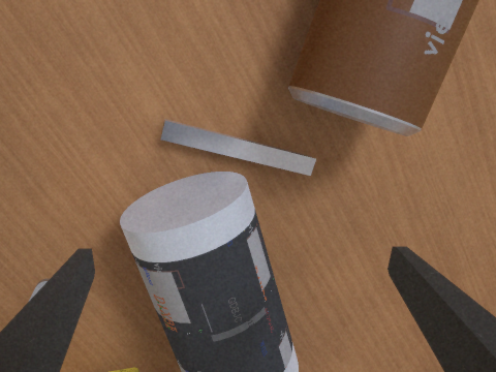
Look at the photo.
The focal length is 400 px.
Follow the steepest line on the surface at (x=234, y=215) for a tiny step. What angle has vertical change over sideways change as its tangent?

roughly 36°

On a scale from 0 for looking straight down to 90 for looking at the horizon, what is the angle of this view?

roughly 23°

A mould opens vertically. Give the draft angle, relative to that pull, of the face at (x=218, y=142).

roughly 90°

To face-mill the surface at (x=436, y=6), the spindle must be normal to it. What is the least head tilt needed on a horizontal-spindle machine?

roughly 90°

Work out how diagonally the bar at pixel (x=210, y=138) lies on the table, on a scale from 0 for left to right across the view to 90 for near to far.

roughly 17°

